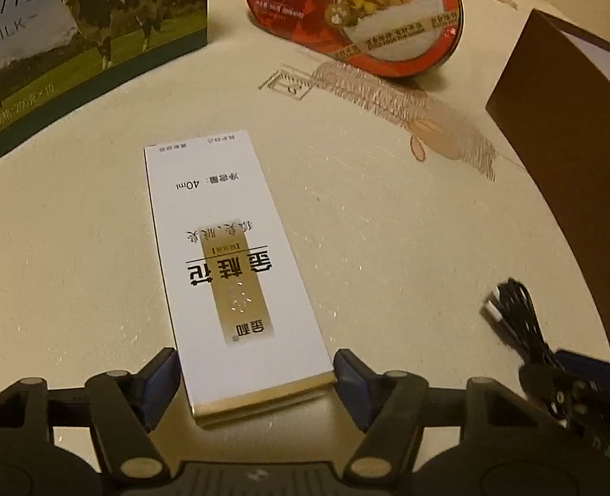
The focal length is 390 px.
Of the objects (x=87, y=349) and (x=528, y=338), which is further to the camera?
(x=528, y=338)

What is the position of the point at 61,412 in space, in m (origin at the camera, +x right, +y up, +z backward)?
(-0.060, -0.041, -0.078)

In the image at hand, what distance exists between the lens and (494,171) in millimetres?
292

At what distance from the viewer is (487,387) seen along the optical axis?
0.292ft

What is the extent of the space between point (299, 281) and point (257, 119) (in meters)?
0.16

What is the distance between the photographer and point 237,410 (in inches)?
5.19

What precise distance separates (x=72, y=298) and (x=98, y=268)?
0.02m

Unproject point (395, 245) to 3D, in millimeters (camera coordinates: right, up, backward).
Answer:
(55, 2, -235)

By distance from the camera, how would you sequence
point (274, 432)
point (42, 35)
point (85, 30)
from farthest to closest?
point (85, 30) > point (42, 35) > point (274, 432)

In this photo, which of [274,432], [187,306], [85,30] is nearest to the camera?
[187,306]

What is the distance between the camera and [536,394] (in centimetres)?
19.2

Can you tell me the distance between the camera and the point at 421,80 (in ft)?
1.13

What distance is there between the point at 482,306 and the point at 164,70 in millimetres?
302

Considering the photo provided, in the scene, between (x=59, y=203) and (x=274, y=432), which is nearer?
(x=274, y=432)

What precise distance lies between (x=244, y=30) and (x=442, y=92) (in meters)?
0.20

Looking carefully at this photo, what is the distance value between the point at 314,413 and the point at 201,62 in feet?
0.94

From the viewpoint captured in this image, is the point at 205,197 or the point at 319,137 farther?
the point at 319,137

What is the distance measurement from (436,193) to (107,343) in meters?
0.23

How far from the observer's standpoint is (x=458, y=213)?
10.19 inches

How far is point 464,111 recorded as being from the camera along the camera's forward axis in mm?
329

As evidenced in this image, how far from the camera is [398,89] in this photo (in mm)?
327

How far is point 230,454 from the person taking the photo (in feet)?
0.52

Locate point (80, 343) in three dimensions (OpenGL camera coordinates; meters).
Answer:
(-0.113, -0.048, -0.171)
